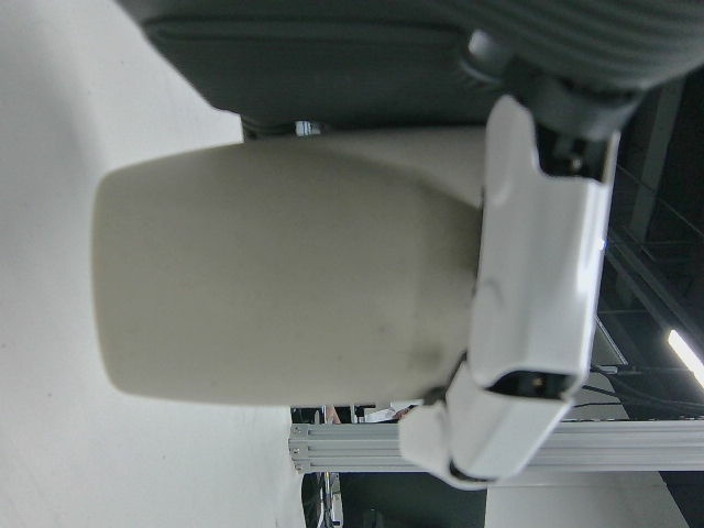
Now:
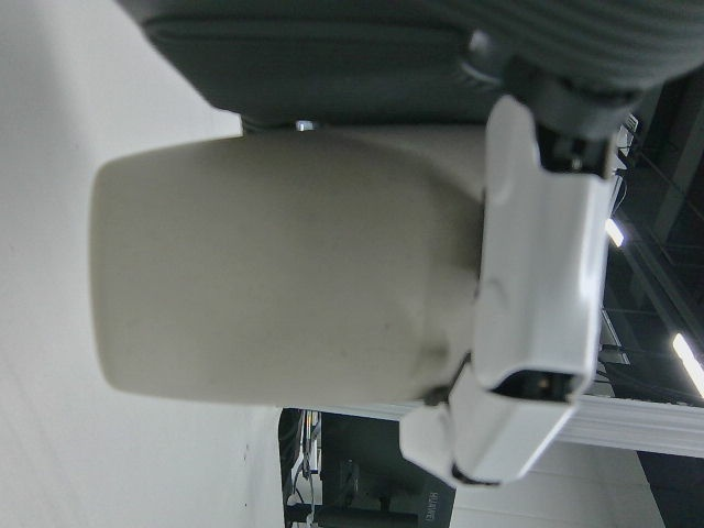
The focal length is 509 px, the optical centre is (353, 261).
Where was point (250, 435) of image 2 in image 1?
[277, 509]
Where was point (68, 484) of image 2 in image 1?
out of view
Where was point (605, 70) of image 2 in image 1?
on the gripper
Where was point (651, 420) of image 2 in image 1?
[679, 439]
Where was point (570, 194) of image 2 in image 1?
moved
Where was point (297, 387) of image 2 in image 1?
moved
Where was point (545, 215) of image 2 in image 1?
moved
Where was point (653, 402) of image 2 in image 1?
[677, 420]
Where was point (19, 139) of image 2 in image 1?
[46, 278]
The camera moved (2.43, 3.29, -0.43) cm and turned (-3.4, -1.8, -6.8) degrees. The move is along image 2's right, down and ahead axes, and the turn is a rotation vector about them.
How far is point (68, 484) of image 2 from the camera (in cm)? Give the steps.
Match in image 1: out of view, so can't triangulate
Depth ≈ 27.8 cm
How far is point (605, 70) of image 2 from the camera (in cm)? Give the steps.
Match in image 1: it moves with the camera, so can't triangulate
Depth ≈ 6.0 cm
